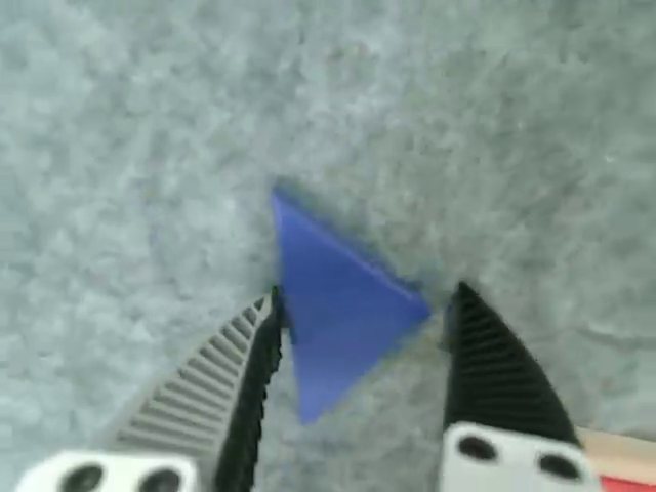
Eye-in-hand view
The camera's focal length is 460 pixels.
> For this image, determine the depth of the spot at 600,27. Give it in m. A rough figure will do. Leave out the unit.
0.09
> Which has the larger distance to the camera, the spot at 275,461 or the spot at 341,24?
spot at 275,461
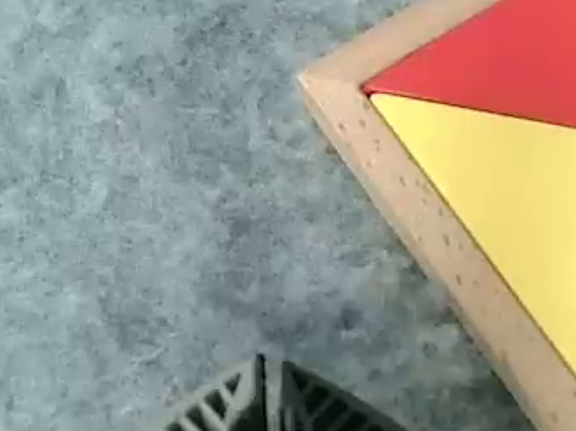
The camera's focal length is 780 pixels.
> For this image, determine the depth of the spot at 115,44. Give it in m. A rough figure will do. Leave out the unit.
0.18
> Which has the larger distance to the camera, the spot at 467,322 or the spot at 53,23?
spot at 53,23
